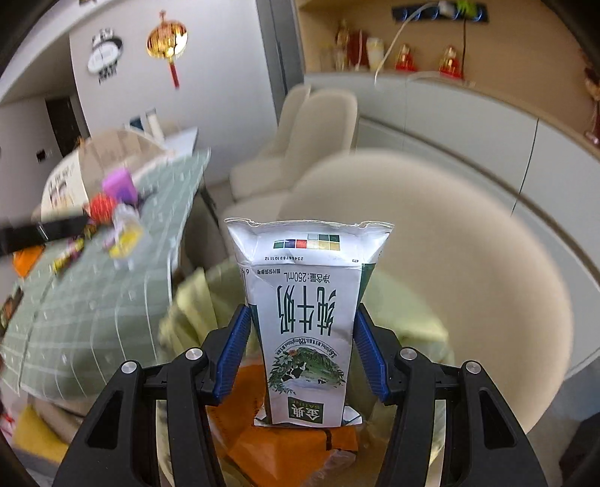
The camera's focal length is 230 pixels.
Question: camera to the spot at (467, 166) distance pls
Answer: The camera is 44.2cm from the spot at (467, 166).

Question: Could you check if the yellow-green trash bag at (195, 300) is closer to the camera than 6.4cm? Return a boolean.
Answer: false

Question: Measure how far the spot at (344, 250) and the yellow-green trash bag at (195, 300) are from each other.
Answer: roughly 11.6cm

